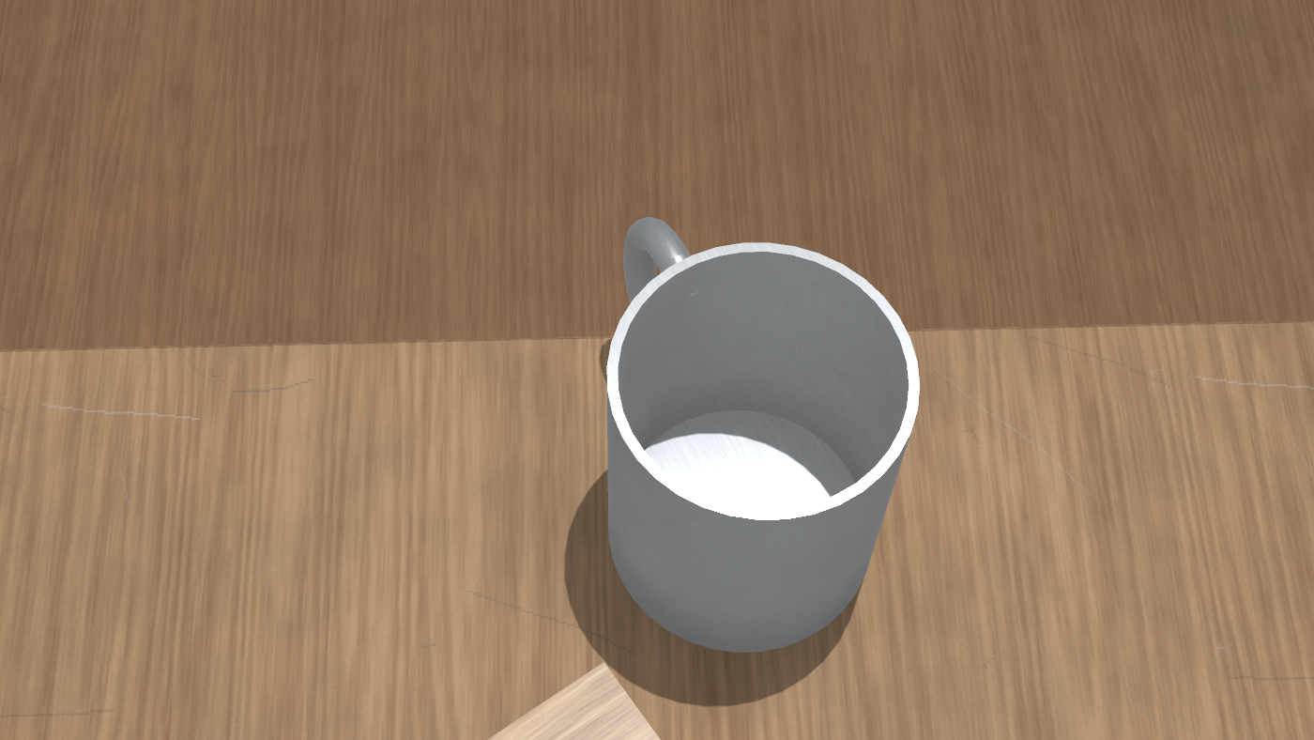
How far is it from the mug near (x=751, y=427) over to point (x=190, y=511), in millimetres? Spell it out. One hundred eighty-one millimetres.
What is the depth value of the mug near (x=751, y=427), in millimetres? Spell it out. Six hundred one millimetres.
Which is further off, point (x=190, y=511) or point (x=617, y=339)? Point (x=190, y=511).
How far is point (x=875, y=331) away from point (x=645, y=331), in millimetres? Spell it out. Sixty-five millimetres.
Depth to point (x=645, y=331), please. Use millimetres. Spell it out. Five hundred twenty-four millimetres.
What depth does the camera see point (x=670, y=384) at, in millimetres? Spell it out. Five hundred seventy-one millimetres.
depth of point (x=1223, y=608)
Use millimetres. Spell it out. Five hundred seventy-nine millimetres.
